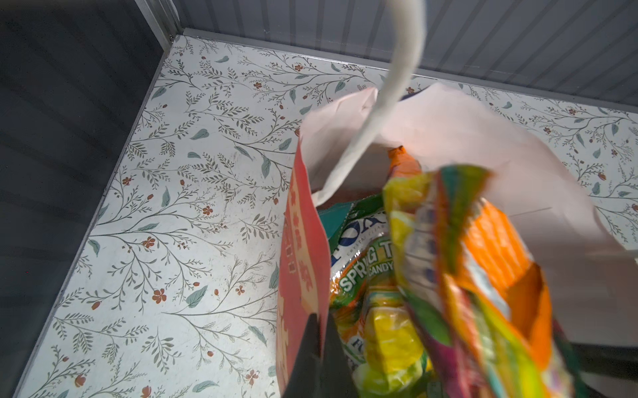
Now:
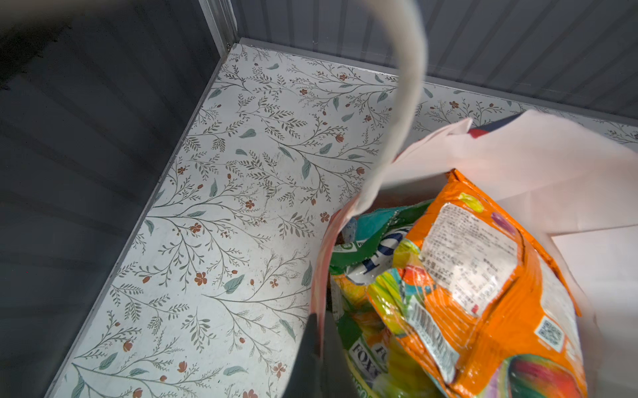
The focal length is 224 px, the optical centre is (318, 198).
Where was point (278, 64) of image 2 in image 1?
[228, 56]
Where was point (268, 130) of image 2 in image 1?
[222, 129]
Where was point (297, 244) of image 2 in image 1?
[261, 246]
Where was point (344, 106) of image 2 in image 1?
[302, 99]
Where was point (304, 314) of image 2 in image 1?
[273, 318]
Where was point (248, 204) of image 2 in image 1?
[206, 210]
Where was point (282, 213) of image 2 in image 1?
[243, 216]
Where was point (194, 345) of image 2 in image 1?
[158, 366]
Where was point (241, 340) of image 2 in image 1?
[209, 354]
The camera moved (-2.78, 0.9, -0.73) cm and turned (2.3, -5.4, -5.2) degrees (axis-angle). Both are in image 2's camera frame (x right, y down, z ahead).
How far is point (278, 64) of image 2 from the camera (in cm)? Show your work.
Same point in image 1: (228, 56)
Lens distortion: small, but non-square pixels can throw off triangulation
Estimated depth ≈ 48.7 cm
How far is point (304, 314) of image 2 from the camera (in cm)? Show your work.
Same point in image 1: (273, 318)
Lens distortion: small, but non-square pixels can throw off triangulation
Estimated depth ≈ 32.3 cm
